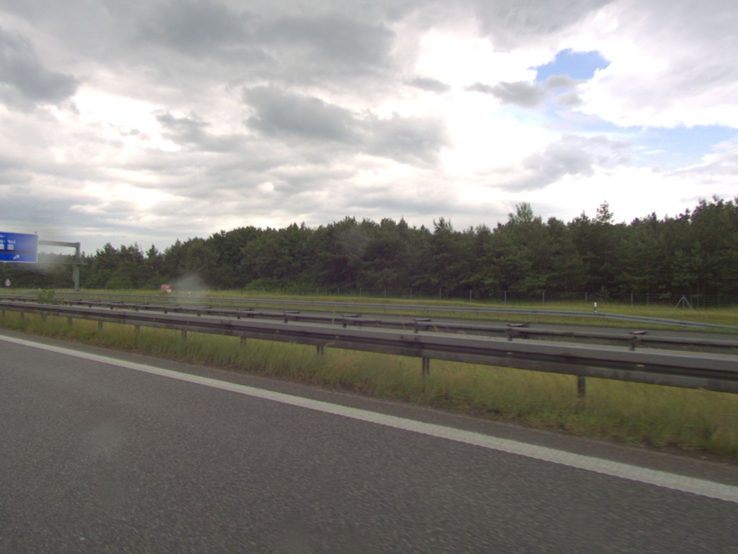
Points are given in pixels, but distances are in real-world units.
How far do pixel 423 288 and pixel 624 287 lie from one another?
2035 centimetres

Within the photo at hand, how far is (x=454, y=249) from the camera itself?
5696 centimetres

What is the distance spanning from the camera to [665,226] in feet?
181

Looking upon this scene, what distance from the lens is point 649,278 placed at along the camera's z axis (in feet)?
155

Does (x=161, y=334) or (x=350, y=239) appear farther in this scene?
(x=350, y=239)

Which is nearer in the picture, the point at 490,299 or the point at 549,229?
the point at 490,299

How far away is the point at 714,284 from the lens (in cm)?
4513

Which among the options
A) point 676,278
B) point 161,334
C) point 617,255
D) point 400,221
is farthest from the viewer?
point 400,221

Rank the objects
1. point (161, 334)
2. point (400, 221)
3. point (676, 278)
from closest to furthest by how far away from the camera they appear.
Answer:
point (161, 334), point (676, 278), point (400, 221)

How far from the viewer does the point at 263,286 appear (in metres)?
77.1

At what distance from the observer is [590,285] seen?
55.6m

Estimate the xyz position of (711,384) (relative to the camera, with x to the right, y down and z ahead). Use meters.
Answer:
(3.07, 0.94, 4.97)

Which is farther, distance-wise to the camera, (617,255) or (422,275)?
(422,275)

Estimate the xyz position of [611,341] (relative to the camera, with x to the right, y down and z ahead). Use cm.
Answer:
(402, 103, 905)

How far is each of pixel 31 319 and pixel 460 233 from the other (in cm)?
6515

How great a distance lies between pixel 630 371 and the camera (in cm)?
541

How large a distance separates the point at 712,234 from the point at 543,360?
4975 cm

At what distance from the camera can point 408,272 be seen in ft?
200

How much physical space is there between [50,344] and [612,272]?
163 ft

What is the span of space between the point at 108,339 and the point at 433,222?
164ft

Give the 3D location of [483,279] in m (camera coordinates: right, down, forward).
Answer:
(11.16, 0.19, 52.25)

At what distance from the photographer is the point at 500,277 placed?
5179cm

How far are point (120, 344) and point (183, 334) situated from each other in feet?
4.90
